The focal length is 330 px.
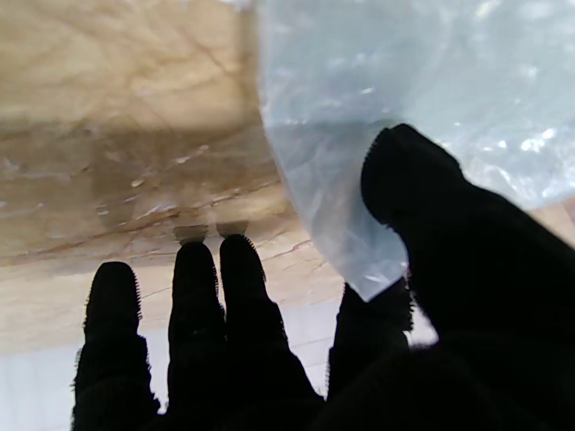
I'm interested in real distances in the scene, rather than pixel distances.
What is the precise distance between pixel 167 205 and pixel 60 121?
0.050m

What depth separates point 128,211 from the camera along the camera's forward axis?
11.9 cm

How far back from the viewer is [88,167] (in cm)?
9.2

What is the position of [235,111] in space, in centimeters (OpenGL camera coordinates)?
(-1.4, 2.7, -8.6)

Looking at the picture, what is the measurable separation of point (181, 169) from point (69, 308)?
0.581 ft

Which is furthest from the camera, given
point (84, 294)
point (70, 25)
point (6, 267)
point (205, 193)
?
point (84, 294)

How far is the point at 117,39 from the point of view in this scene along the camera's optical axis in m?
0.061

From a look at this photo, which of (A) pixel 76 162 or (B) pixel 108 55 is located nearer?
(B) pixel 108 55

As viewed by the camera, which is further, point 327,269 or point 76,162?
point 327,269

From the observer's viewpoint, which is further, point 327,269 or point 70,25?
point 327,269

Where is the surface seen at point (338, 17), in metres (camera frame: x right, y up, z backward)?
(0.010, 0.040, -0.067)

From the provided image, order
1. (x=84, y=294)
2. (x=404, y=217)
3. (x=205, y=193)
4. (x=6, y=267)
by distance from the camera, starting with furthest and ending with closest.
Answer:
(x=84, y=294) → (x=6, y=267) → (x=205, y=193) → (x=404, y=217)

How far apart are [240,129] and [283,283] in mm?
197

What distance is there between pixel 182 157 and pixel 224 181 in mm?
21

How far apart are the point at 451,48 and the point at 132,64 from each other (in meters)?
0.072

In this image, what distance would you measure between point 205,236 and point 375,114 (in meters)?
0.096

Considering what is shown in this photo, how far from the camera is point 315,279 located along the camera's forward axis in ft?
0.929

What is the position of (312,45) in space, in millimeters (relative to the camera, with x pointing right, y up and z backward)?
(5, 37, -71)

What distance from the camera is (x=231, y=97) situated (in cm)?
8.1

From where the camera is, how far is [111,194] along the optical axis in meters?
0.107

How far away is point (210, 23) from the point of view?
0.207 ft

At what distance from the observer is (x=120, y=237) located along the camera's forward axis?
137mm

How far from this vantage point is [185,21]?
0.062 m
